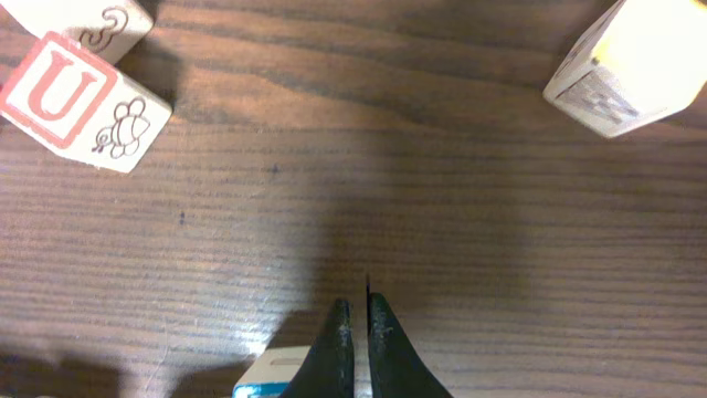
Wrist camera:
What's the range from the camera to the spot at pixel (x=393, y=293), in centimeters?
Approximately 12.5 centimeters
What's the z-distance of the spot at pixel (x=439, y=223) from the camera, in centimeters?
Approximately 12.7 centimeters
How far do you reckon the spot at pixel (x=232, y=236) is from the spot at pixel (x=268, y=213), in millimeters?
Approximately 15 millimeters
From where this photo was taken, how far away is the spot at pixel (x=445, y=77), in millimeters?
Approximately 133 millimeters
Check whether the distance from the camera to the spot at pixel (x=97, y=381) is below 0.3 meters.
Yes
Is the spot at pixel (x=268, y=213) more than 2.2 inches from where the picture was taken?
Yes
